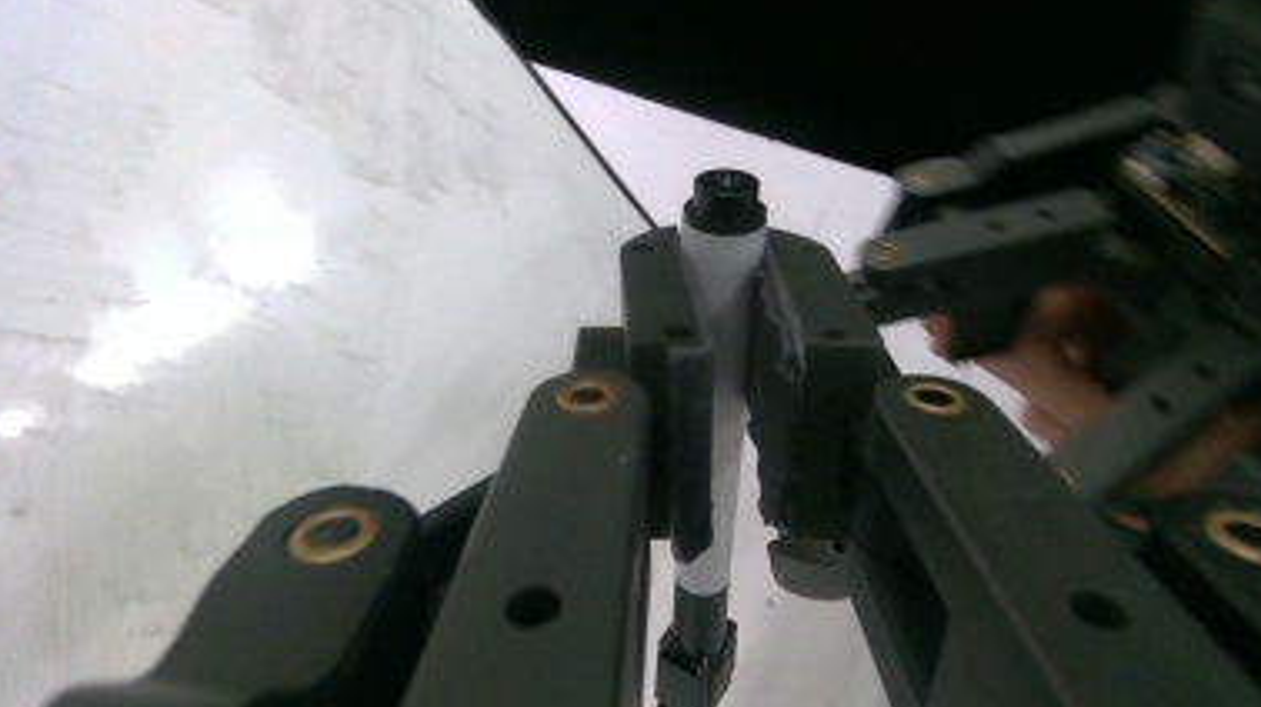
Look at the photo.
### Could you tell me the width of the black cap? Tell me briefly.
The true width of the black cap is 0.4 inches.

